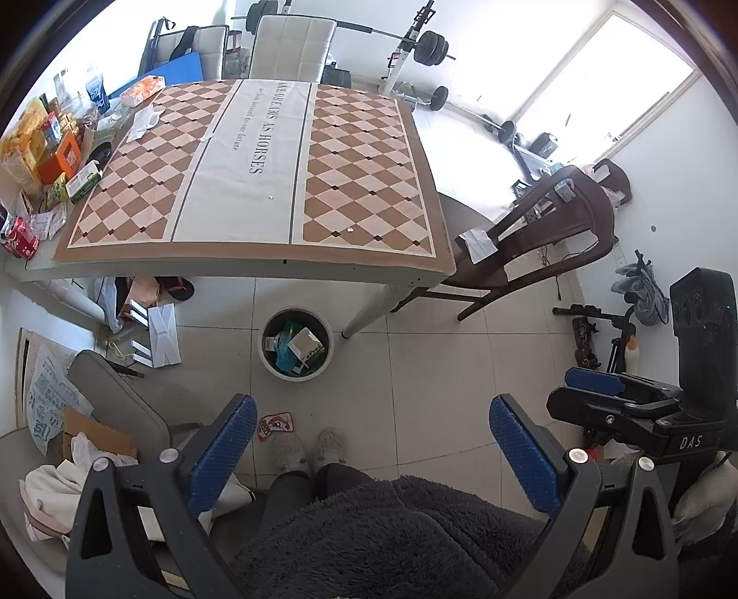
distance pixel (167, 421) to pixel (456, 84) (cm):
342
farther target (pixel (592, 186), pixel (213, 270)):
pixel (592, 186)
checkered cloth (x, y):
(258, 175)
pixel of the round white trash bin:
(296, 344)
red-and-white wrapper position in the image:
(275, 425)
